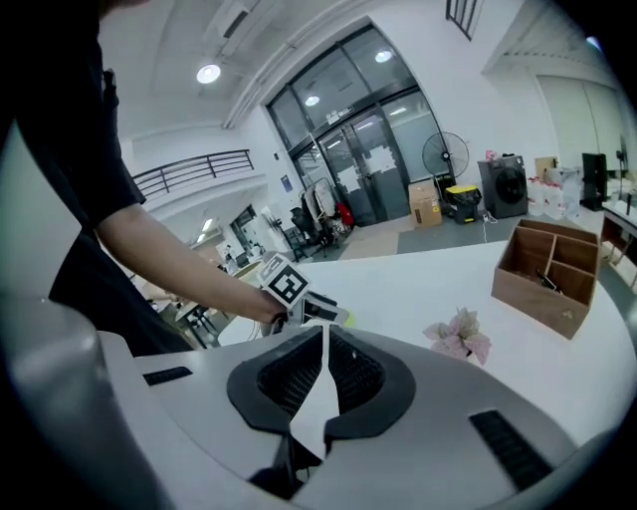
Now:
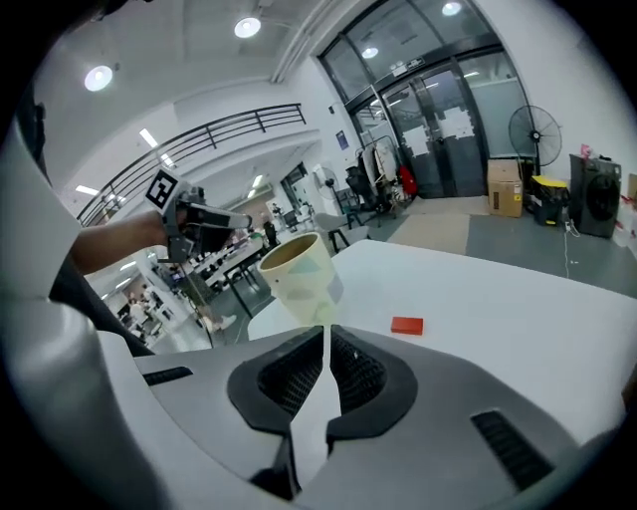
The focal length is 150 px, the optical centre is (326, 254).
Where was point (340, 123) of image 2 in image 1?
[284, 168]
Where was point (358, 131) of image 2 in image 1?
[300, 175]
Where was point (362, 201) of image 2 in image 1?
[307, 237]
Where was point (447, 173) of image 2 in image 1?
[377, 203]
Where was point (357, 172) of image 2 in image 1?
[301, 212]
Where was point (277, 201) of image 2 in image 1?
[228, 243]
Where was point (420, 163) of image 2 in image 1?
[354, 198]
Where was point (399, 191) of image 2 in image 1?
[339, 224]
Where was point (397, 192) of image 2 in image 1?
[338, 225]
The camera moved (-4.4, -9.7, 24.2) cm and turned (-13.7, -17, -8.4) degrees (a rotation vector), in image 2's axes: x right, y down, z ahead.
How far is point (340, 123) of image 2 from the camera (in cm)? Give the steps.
Same point in image 1: (284, 168)
Lens distortion: too large to triangulate
Depth by eye ≈ 294.1 cm
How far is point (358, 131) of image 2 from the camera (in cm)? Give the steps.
Same point in image 1: (300, 175)
Lens distortion: too large to triangulate
Depth by eye ≈ 309.1 cm
